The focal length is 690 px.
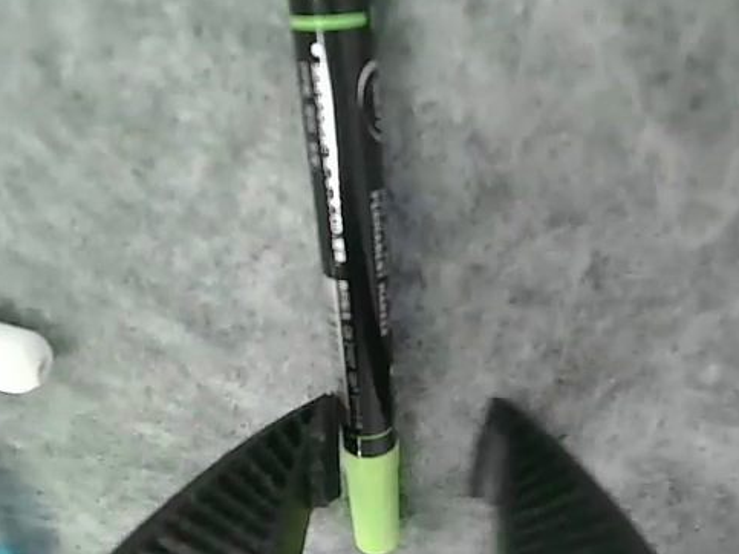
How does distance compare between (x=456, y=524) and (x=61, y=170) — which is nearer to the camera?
(x=61, y=170)

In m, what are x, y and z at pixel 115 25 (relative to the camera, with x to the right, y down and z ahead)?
(-0.037, -0.037, 0.106)

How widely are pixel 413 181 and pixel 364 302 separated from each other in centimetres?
2.1

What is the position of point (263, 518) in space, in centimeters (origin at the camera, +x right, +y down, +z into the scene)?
(-1.5, 3.4, 9.8)

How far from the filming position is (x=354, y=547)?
5.66 inches

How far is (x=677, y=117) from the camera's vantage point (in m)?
0.10

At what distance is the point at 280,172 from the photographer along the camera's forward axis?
0.11 metres

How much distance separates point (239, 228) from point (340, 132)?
0.103 ft

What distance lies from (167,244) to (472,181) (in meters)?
0.05

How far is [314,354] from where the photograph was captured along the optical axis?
126 millimetres

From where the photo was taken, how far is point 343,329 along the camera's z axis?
0.11 metres

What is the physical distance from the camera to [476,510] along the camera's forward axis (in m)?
0.14

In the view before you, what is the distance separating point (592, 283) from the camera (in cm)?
11.6

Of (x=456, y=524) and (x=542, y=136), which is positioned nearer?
(x=542, y=136)

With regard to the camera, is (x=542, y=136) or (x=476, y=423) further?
(x=476, y=423)

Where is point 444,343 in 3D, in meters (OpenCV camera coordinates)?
(0.013, 0.012, 0.123)

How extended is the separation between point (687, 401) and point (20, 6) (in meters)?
0.13

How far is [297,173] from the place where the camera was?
0.11 m

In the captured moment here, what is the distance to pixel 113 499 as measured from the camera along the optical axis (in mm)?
143

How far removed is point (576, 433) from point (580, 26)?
0.236ft
